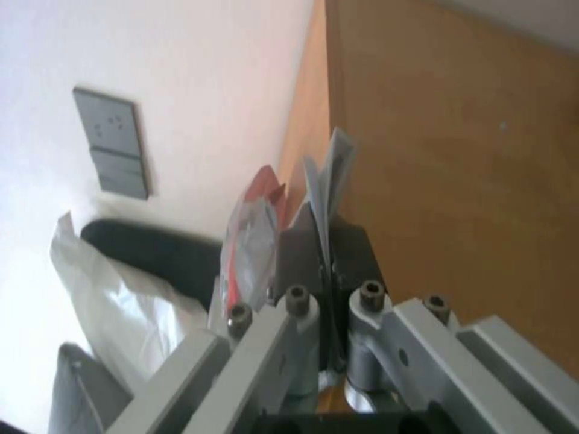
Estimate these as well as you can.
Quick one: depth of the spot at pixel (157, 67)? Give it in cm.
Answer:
41.7 cm
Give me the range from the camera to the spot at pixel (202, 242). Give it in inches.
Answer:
26.4 in
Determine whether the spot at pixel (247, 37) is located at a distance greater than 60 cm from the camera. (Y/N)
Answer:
N
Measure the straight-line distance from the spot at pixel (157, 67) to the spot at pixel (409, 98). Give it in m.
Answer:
0.353 m
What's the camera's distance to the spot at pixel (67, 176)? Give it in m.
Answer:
0.565 m
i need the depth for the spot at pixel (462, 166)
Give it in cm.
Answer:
20.8 cm
